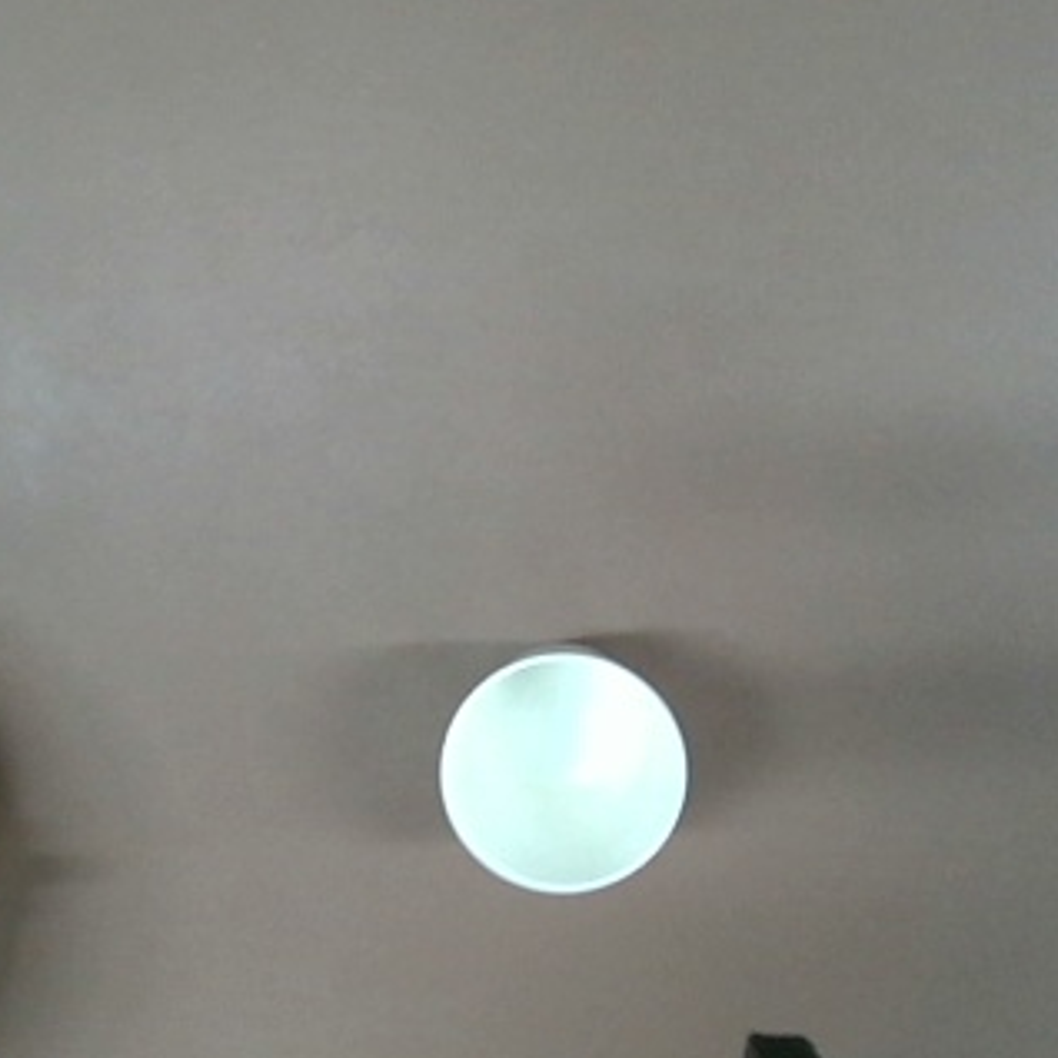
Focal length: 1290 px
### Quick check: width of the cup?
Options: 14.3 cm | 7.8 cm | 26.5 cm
7.8 cm

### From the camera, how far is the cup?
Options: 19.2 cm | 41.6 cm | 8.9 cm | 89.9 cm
41.6 cm

